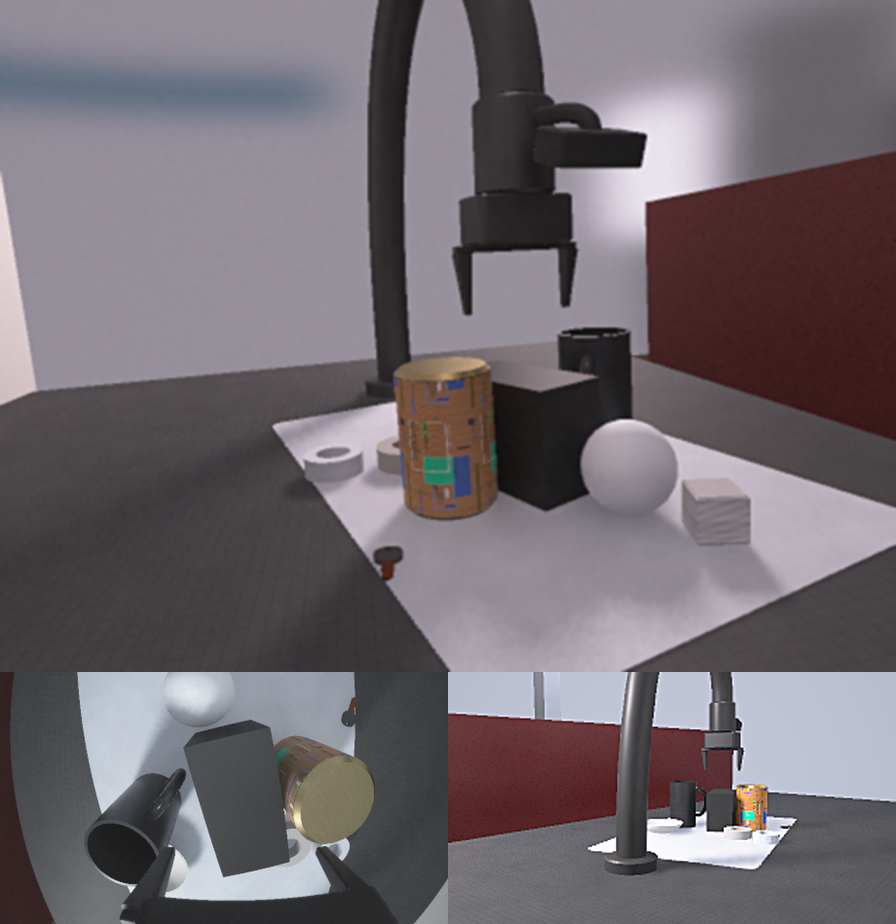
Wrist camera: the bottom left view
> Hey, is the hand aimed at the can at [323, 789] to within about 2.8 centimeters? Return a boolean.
false
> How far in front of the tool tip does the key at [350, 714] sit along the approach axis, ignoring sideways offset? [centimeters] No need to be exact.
14 centimeters ahead.
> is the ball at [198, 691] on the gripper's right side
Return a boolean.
false
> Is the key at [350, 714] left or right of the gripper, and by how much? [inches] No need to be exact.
About 6 inches to the right, I think.
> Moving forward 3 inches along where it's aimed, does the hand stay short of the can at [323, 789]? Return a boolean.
false
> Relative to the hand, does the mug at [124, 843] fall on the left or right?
I'd say left.
